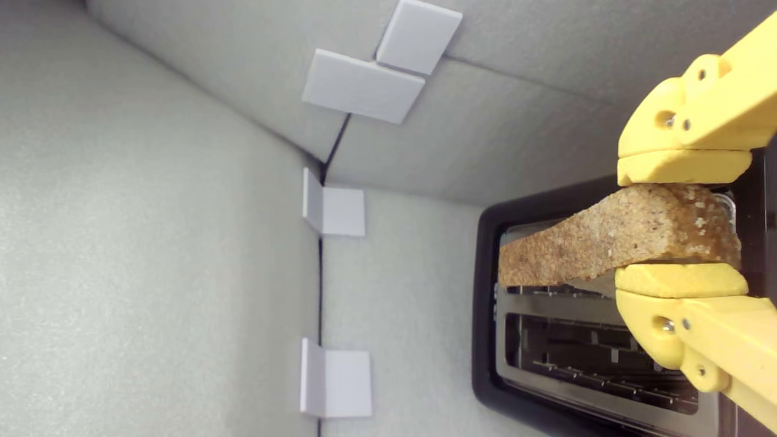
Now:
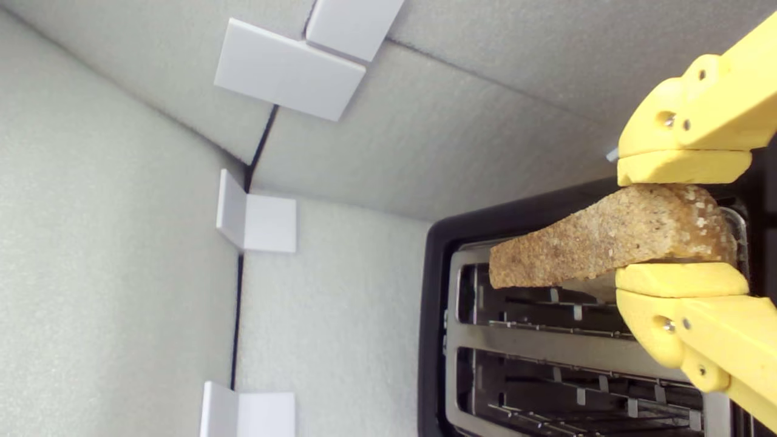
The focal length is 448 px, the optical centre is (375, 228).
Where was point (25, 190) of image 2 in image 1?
[176, 192]
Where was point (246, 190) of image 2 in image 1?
[322, 184]
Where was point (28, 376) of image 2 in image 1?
[190, 327]
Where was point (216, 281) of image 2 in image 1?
[304, 260]
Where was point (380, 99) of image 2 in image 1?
[437, 104]
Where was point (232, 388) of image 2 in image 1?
[320, 345]
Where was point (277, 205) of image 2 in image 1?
[348, 196]
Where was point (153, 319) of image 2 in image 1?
[265, 288]
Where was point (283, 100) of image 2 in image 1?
[356, 109]
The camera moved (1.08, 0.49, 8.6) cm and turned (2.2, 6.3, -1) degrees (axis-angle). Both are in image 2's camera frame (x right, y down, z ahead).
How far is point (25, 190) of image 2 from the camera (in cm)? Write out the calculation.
Match in image 1: (176, 192)
Lens distortion: small
Without the rotation = (176, 192) rotated by (-2.2, -6.3, 1) degrees = (115, 204)
Shift in x = 115 − 25 = 90 px
Pixels from centre = 115 − 375 = -260 px
Depth = (focal length × move right − pixels from centre × move ahead) ÷ shift = (448 × 1.08 − (-260) × 8.6) ÷ 90 = (483.84 − (-2236)) ÷ 90 = 2719.84 ÷ 90 = 30.2 cm
